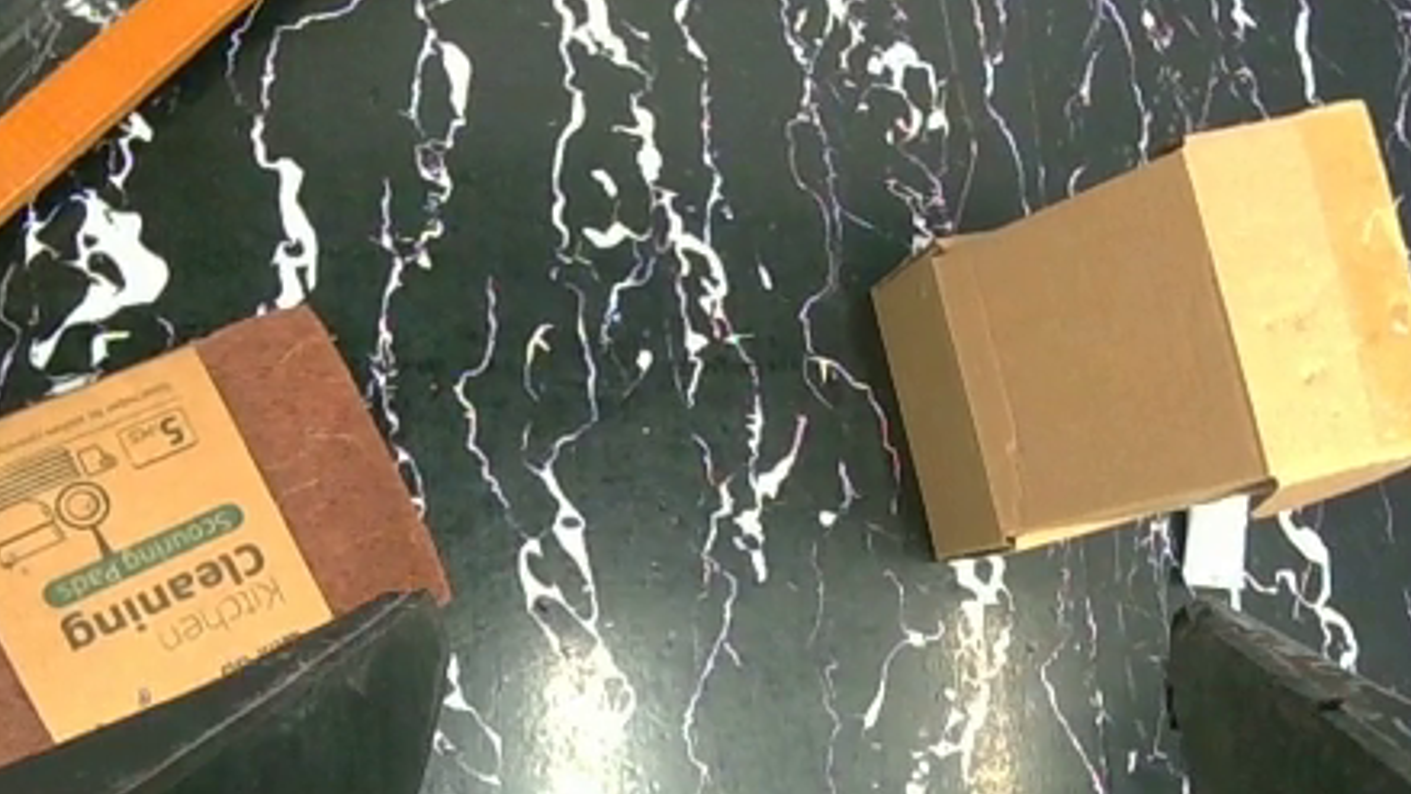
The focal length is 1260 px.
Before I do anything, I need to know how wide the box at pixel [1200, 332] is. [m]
0.102 meters.
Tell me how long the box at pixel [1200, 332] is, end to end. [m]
0.185 meters.
